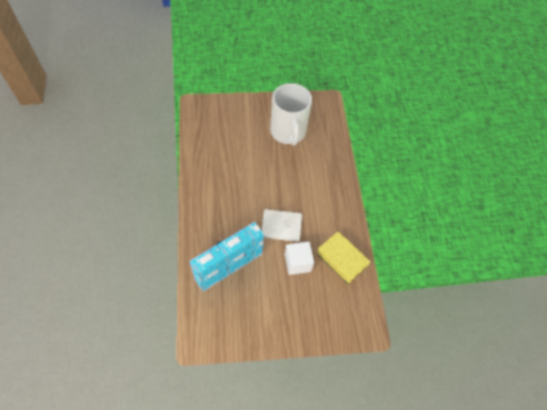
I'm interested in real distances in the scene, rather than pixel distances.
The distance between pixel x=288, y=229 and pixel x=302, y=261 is 102mm.
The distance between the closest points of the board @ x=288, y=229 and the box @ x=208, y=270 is 22mm.
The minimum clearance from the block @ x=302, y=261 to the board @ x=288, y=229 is 25mm.
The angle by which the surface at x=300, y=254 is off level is 0°.
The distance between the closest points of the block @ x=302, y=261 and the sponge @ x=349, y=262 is 21mm.
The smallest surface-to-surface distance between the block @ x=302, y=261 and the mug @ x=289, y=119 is 249mm.
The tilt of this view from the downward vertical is 30°.
